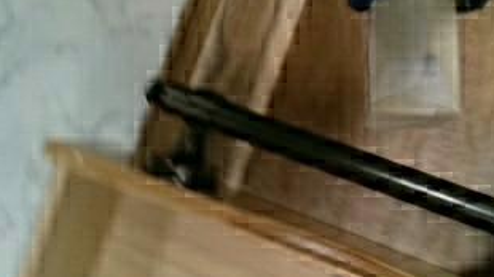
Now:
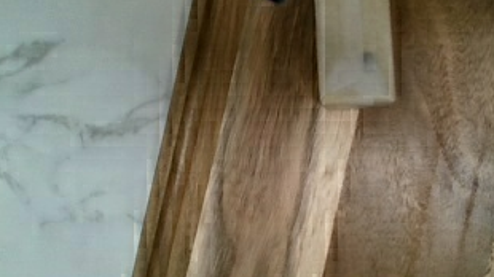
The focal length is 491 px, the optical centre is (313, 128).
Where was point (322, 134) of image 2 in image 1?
out of view
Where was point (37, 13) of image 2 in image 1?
out of view
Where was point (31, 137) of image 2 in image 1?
out of view
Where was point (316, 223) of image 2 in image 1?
[279, 44]
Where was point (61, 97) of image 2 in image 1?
out of view
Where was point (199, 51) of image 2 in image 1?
out of view
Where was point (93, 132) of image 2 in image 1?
out of view
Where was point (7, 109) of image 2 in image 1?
out of view
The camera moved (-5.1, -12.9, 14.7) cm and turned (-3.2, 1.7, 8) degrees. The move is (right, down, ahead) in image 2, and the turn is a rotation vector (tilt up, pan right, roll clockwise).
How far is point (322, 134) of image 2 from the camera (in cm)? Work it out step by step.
Match in image 1: out of view, so can't triangulate
Depth ~ 23.6 cm
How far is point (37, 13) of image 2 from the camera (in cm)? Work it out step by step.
Match in image 1: out of view, so can't triangulate
Depth ~ 26.7 cm
